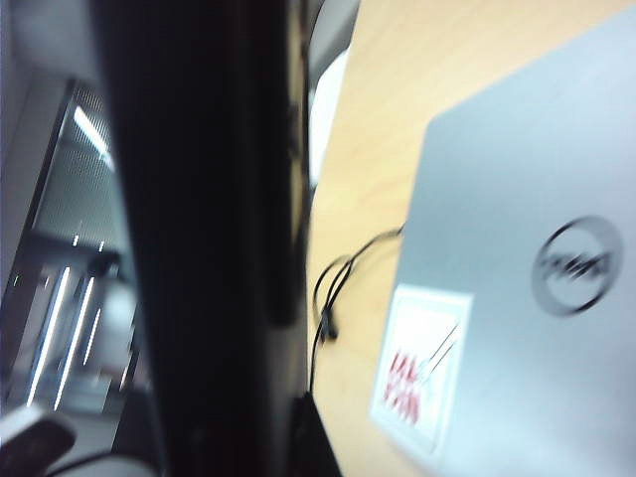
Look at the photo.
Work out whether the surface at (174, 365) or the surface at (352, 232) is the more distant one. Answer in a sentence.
The more distant is the surface at (352, 232).

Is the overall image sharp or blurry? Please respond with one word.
Blurry

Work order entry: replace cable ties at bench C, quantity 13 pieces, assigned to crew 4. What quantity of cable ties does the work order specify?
13 pieces

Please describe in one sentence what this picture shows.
A closed silver laptop bearing a sticker with red lettering rests on a light wooden surface beside a thin black cable, with a large dark object in the foreground and an indoor space behind it.

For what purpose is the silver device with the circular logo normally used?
Portable computing

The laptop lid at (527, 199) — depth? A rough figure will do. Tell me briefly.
Roughly 228 mm.

